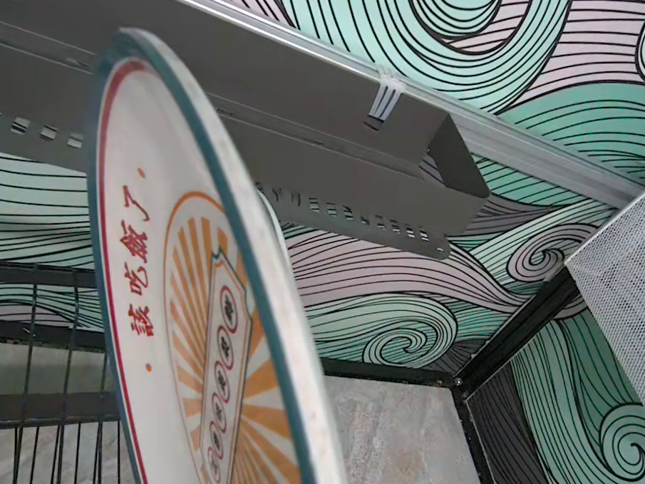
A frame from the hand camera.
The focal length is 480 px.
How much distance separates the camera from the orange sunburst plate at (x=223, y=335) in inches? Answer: Around 5.5 inches.
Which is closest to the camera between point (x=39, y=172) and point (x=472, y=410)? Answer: Point (x=39, y=172).
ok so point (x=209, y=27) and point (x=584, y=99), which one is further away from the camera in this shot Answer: Point (x=584, y=99).
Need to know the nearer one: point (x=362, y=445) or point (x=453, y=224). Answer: Point (x=453, y=224).
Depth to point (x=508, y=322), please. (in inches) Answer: Around 29.2 inches.
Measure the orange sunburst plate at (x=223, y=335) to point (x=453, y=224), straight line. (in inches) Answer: Around 10.0 inches.
